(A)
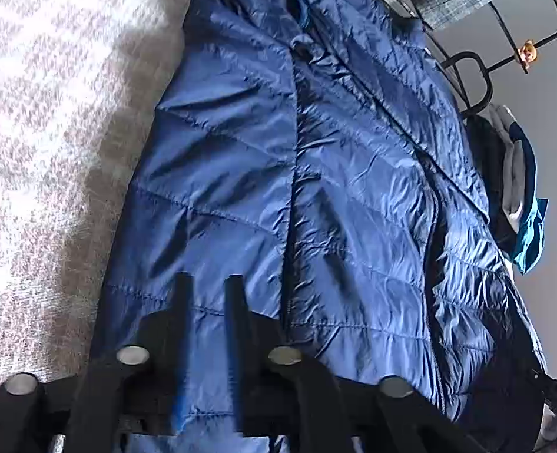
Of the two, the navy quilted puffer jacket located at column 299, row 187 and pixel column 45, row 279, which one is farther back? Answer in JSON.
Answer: {"value": "navy quilted puffer jacket located at column 299, row 187"}
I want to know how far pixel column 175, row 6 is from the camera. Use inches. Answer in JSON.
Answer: {"value_in": 9.8}
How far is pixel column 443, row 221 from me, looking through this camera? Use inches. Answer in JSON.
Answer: {"value_in": 15.3}
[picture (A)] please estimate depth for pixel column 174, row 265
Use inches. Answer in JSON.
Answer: {"value_in": 7.0}
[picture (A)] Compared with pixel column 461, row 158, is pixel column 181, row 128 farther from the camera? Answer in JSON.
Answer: {"value": false}
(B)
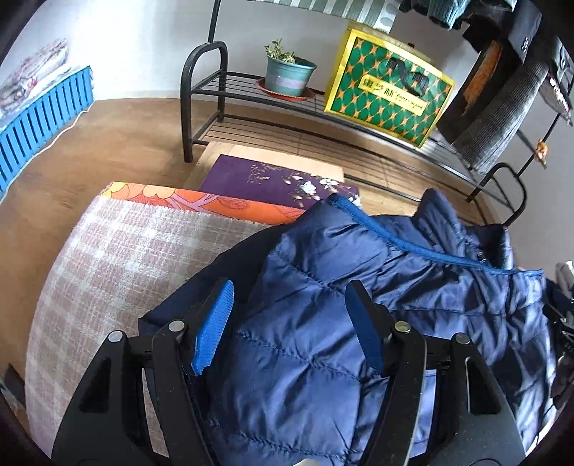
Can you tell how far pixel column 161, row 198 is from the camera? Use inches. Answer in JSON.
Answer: {"value_in": 8.2}
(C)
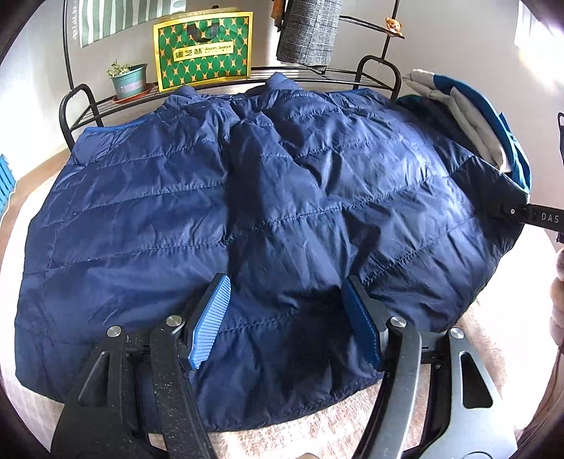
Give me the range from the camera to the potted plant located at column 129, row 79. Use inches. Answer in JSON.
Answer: {"value_in": 19.4}
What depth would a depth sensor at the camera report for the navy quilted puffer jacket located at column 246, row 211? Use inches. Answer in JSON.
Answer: {"value_in": 5.7}
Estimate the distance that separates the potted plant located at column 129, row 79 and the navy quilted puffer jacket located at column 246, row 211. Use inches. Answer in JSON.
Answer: {"value_in": 31.5}
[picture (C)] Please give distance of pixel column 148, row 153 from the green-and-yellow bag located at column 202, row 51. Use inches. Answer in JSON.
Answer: {"value_in": 23.7}
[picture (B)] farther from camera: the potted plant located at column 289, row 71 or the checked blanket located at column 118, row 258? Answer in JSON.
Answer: {"value": "potted plant"}
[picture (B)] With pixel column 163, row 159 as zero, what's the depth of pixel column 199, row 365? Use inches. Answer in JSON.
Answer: {"value_in": -24.0}
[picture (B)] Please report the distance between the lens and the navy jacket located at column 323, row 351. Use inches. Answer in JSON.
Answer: {"value_in": 4.4}
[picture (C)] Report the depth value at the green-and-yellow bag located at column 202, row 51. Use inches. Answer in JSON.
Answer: {"value_in": 20.0}
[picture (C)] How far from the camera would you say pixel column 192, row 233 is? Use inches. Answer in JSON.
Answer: {"value_in": 5.4}
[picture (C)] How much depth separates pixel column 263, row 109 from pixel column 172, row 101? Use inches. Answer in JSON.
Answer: {"value_in": 1.4}
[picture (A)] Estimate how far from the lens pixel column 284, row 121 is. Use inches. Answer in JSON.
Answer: {"value_in": 10.1}
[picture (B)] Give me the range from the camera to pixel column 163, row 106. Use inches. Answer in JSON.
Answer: {"value_in": 35.7}
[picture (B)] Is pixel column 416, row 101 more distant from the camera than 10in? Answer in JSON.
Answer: {"value": true}
